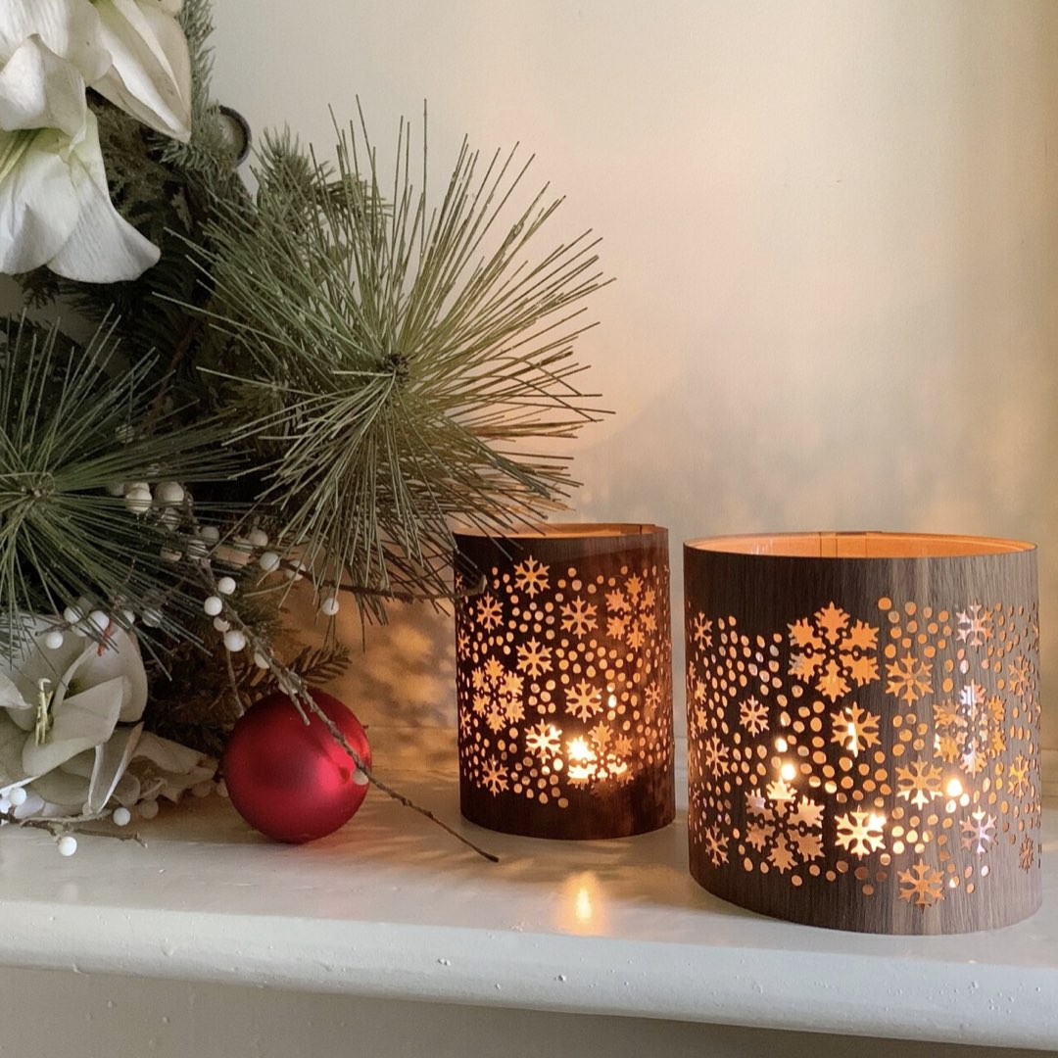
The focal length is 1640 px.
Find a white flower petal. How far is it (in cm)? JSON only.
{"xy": [100, 225], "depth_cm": 62.8}
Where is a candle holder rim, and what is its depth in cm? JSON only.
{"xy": [861, 536], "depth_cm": 63.4}
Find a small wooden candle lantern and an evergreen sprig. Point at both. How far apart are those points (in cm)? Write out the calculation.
Small wooden candle lantern: pixel (864, 727), depth ≈ 53.6 cm
Evergreen sprig: pixel (396, 354), depth ≈ 59.8 cm
Difference in the image plane ≈ 20.4 cm
Depth difference = 59.8 - 53.6 = 6.2 cm
Straight-line distance = √(difference in the image plane² + depth difference²) = √(20.4² + 6.2²) = 21.3 cm
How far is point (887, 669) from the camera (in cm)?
53.3
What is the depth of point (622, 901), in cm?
56.7
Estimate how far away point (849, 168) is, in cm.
67.9
